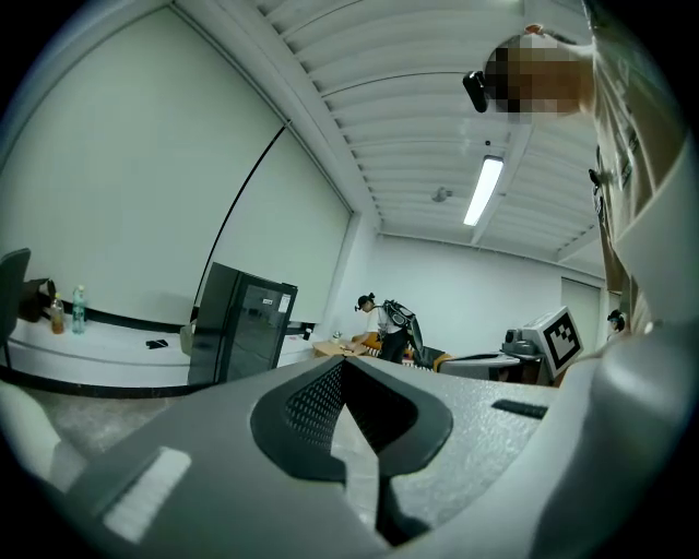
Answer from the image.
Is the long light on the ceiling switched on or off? The ceiling light is switched on.
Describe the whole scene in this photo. A fisheye view from a gripper shows a white-walled room with large pale blinds on the left and a ribbed white ceiling. A dark glass-fronted cabinet that looks like a small fridge stands near the blinds, with bottles on a ledge to its left. A person wearing a backpack leans over a table in the background, and another person with a device strapped to their head stands close by on the right.
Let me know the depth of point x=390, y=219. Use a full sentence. Point x=390, y=219 is at a depth of 10.7 feet.
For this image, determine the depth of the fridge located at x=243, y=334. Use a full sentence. From the viewpoint of this photo, the fridge located at x=243, y=334 is 2.2 feet away.
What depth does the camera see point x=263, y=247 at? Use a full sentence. The depth at point x=263, y=247 is 4.9 feet.
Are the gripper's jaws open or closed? The gripper's jaws are open.
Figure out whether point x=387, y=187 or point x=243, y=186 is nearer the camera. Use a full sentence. Comparing point x=243, y=186 and point x=387, y=187, the smaller distance from the camera belongs to point x=243, y=186.
